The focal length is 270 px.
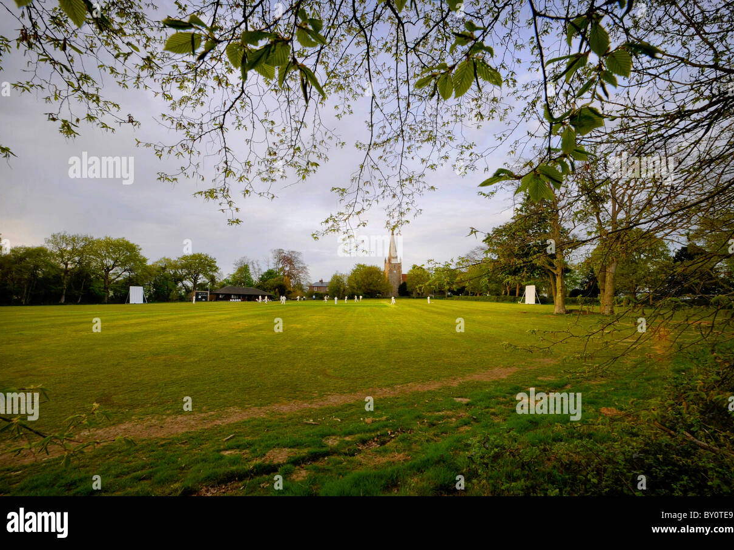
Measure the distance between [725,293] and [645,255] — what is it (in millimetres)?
822

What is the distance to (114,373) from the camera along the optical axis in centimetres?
867

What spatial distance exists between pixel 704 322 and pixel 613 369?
687 cm

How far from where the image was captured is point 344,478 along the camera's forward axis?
11.4 ft

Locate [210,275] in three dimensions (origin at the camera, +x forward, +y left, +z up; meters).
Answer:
(78.40, 45.16, -0.32)

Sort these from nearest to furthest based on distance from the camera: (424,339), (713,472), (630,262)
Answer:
1. (713,472)
2. (630,262)
3. (424,339)

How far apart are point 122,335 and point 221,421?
14470mm

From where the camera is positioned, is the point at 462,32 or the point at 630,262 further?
the point at 630,262

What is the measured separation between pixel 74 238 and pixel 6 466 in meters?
76.4

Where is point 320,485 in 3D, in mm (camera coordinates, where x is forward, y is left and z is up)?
(3390, 578, -2660)

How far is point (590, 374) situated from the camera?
3.14 meters

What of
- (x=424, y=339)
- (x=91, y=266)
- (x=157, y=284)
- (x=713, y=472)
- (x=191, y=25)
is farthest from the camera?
(x=157, y=284)

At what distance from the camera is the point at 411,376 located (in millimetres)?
8523

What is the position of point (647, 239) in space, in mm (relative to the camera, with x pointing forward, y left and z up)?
(3143, -3323, 410)

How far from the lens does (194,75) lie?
3.50 m

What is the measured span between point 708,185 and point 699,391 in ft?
8.17

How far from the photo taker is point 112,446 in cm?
461

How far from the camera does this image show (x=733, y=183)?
248 centimetres

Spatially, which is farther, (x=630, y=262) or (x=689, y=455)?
(x=630, y=262)

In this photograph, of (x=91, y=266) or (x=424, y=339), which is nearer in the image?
(x=424, y=339)

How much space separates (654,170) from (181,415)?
891 centimetres

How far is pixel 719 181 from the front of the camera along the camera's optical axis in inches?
118
